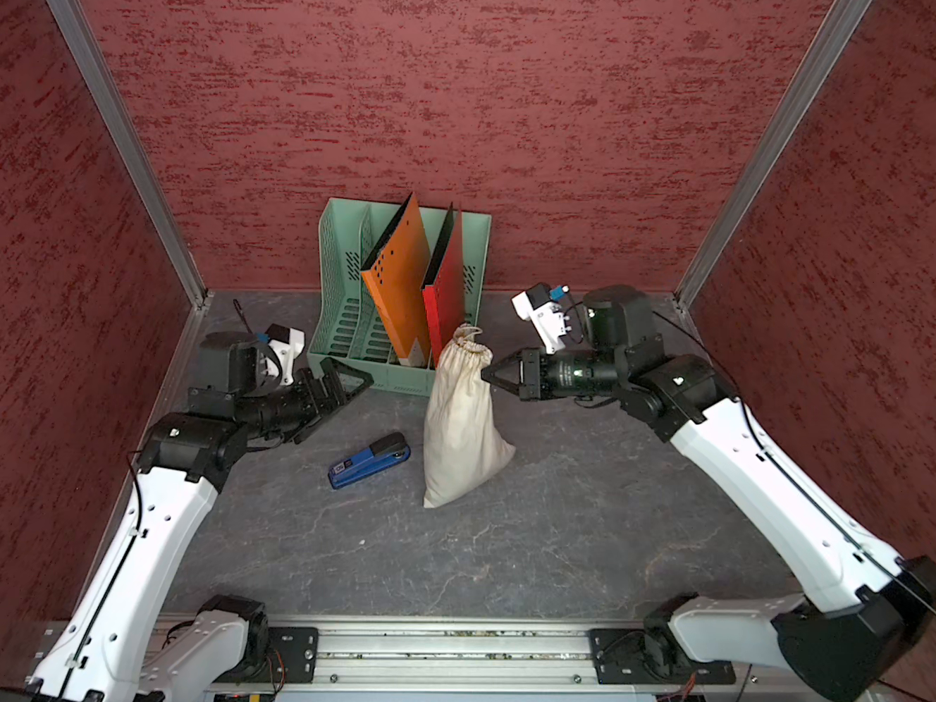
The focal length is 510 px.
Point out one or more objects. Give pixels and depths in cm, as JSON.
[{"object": "blue black stapler", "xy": [391, 450], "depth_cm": 94.8}, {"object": "aluminium mounting rail", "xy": [342, 655], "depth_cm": 77.0}, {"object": "orange folder", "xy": [399, 268], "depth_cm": 93.3}]
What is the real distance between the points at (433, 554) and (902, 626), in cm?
59.8
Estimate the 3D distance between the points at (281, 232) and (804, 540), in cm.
102.8
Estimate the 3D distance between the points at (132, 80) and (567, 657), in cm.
118.1
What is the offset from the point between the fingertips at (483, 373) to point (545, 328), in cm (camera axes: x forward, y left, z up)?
-5.8, -7.1, 6.1
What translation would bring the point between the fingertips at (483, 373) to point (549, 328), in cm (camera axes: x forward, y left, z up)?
-5.5, -7.6, 6.1
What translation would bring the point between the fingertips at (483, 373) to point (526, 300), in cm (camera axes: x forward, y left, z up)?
-4.4, -5.0, 9.6
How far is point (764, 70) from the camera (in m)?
0.865
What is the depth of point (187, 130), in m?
0.954
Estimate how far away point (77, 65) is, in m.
0.835
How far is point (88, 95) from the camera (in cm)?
86.8
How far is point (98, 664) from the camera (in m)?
0.384
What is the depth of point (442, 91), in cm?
88.9
